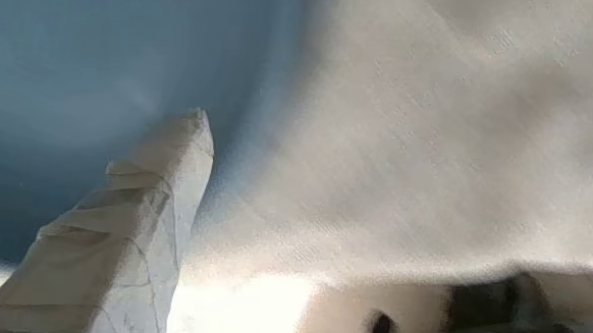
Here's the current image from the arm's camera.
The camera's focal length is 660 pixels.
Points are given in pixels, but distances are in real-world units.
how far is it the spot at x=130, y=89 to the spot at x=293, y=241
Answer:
approx. 6.3 cm
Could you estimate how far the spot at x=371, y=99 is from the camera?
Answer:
approx. 16.5 cm
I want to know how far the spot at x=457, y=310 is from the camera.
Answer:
approx. 58.8 cm
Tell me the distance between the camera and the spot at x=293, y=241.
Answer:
approx. 19.5 cm
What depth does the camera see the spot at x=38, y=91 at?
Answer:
approx. 20.6 cm
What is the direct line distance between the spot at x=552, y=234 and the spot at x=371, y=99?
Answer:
approx. 6.3 cm
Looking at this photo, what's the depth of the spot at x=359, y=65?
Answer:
approx. 16.1 cm
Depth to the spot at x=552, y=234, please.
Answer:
approx. 17.2 cm
